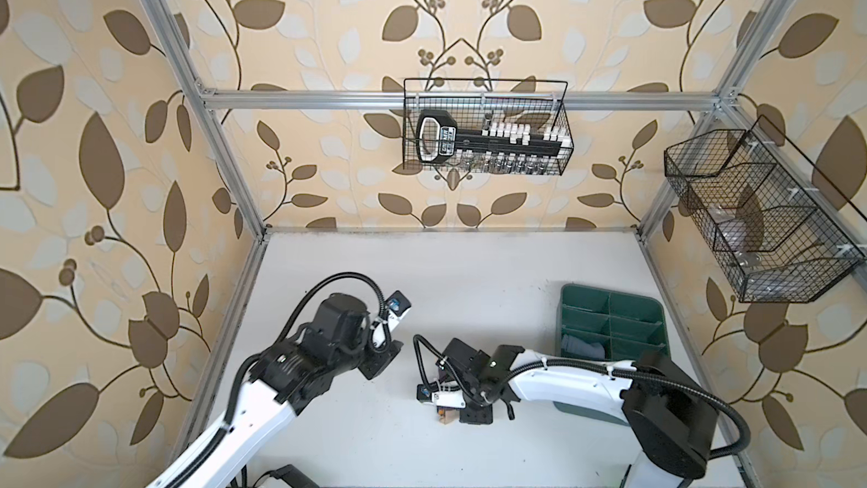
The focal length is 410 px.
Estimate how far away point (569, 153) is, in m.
0.850
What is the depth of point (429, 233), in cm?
123.6
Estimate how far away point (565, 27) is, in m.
0.830
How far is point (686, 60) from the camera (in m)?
0.877
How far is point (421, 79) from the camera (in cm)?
91.0
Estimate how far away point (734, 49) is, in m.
0.862
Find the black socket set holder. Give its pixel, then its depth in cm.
(497, 145), 84.3 cm
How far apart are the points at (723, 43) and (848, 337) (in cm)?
61.8
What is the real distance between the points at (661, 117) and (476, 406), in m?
0.818
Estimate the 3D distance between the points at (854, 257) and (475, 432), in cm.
66.8
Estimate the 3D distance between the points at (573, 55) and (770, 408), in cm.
83.4
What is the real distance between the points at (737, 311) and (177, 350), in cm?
124.2
